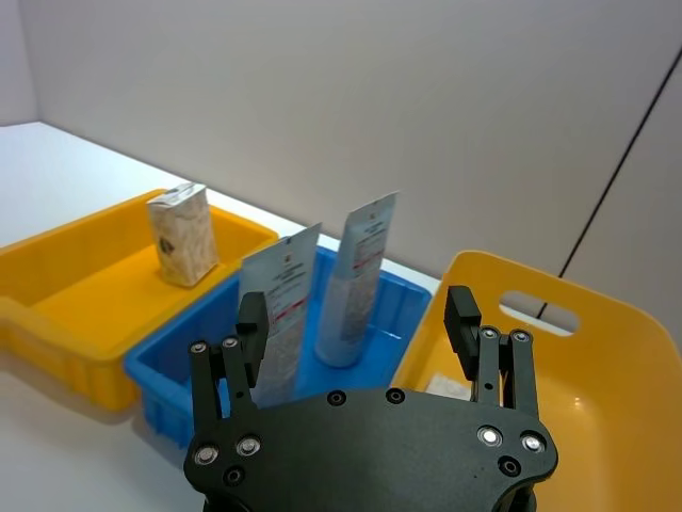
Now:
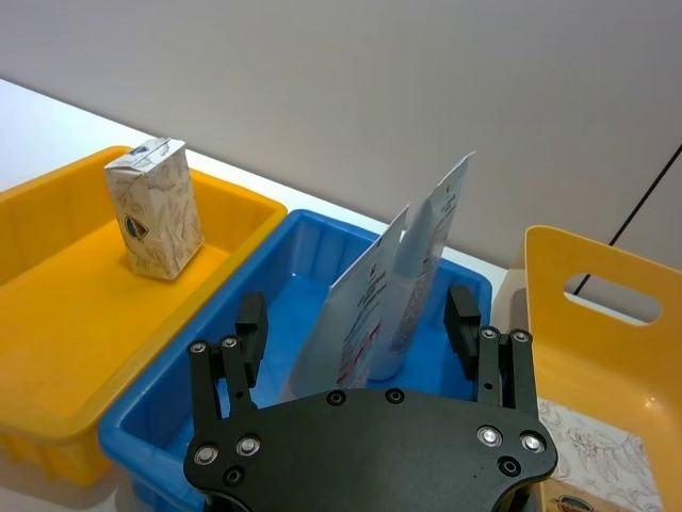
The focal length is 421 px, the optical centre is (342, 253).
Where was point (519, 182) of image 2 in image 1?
[478, 220]
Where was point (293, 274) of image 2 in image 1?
hidden
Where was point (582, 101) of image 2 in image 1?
[519, 154]
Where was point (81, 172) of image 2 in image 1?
[132, 206]
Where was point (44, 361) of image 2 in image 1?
[95, 335]
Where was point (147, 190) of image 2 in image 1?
[174, 218]
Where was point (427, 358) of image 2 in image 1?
[383, 356]
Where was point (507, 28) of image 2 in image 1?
[455, 99]
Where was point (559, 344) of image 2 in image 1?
hidden
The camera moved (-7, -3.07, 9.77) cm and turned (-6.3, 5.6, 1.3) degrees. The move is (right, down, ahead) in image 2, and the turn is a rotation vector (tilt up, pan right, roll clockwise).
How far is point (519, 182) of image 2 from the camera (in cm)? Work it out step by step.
Same point in image 1: (478, 220)
Lens distortion: small
Corrected for the turn = (478, 220) rotated by (6.3, -5.6, -1.3) degrees = (434, 172)
Shift in x = 434 − 519 = -85 px
Pixels from centre = 434 − 342 = 92 px
Depth = (focal length × move right − pixels from centre × move ahead) ÷ shift = (421 × (-7) − 92 × 9.77) ÷ (-85) = (-2947 − 898.84) ÷ (-85) = -3845.84 ÷ (-85) = 45.2 cm
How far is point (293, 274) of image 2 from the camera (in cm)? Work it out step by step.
Same point in image 1: hidden, so can't triangulate
Depth by eye ≈ 39.4 cm
